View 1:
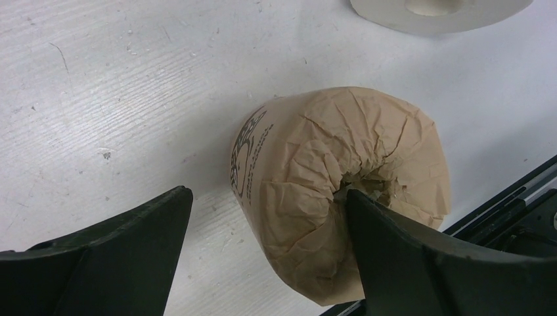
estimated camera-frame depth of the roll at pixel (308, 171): 11.5 cm
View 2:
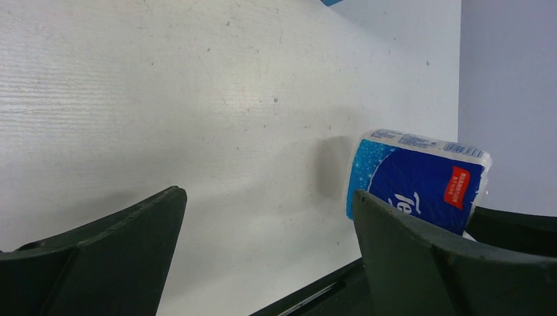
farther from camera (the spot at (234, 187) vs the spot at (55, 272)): The spot at (234, 187)
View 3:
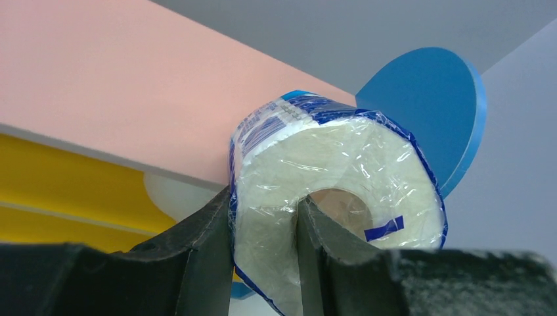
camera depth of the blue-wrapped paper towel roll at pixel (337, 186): 11.8 cm
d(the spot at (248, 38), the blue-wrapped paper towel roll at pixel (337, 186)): 41.4 cm
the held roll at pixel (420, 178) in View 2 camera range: 24.2 cm
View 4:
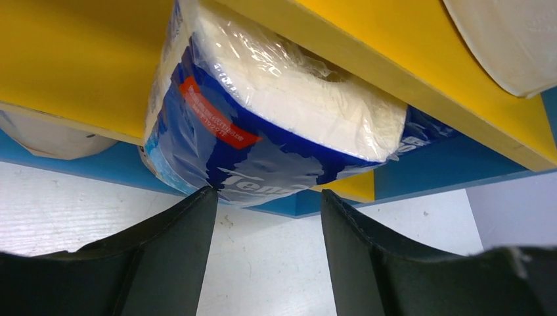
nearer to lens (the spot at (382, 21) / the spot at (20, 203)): The spot at (382, 21)
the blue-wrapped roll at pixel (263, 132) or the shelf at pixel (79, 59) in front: The blue-wrapped roll
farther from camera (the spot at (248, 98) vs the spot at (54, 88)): The spot at (54, 88)
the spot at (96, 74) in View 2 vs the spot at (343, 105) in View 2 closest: The spot at (96, 74) in View 2
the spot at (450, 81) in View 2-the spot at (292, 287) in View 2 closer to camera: The spot at (292, 287) in View 2
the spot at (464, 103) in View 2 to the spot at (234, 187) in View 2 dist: 65.7 cm
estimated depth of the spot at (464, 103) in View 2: 67.8 cm
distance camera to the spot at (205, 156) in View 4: 11.4 cm
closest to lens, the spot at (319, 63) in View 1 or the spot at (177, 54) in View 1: The spot at (177, 54) in View 1
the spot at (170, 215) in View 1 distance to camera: 11.9 cm
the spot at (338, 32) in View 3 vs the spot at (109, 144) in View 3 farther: The spot at (338, 32) in View 3
